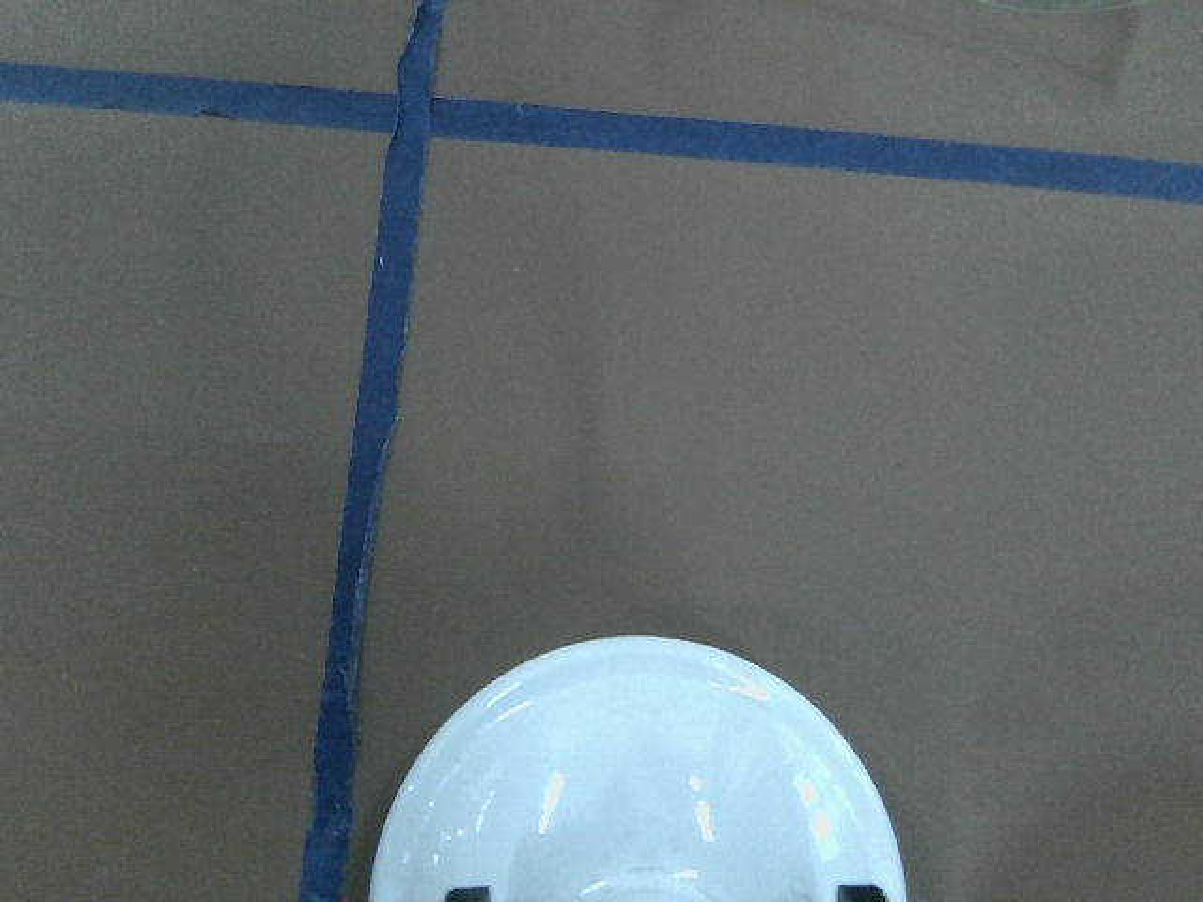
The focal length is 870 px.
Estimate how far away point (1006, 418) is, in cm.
20.3
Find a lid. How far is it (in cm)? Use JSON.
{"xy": [640, 782], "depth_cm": 18.6}
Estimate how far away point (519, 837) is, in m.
0.185
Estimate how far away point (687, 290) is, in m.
0.206
